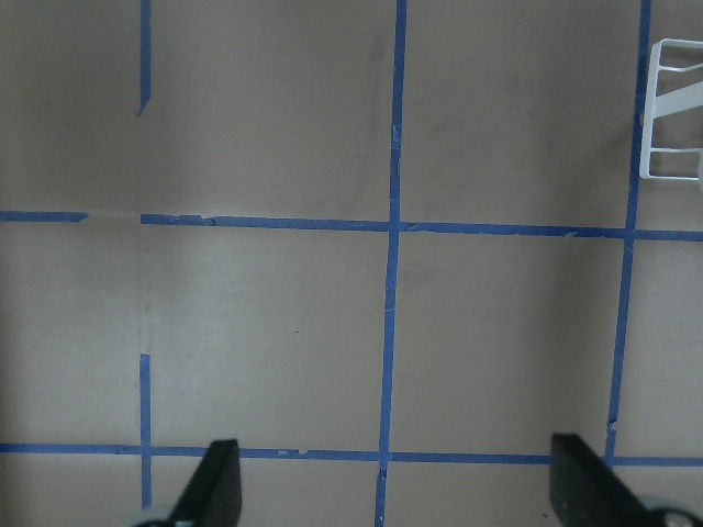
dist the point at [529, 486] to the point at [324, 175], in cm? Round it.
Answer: About 39 cm
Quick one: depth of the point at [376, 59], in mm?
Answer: About 486 mm
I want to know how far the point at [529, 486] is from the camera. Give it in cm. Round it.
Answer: About 53 cm
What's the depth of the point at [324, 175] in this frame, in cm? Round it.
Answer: About 50 cm
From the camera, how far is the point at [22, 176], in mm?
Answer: About 492 mm
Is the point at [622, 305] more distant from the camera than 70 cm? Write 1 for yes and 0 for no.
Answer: 0
